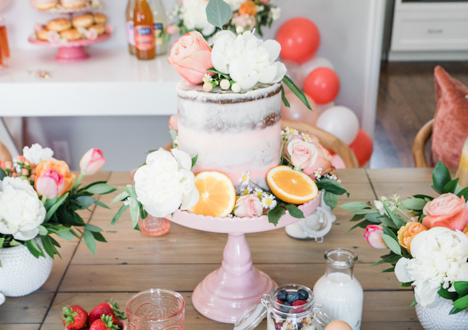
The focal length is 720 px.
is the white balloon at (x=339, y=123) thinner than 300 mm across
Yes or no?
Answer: yes
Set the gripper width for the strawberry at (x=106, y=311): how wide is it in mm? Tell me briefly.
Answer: Just about 32 mm.
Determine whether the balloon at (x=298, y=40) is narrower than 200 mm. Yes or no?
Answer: yes
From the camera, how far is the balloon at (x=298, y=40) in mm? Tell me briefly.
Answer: Maybe 1985 mm.
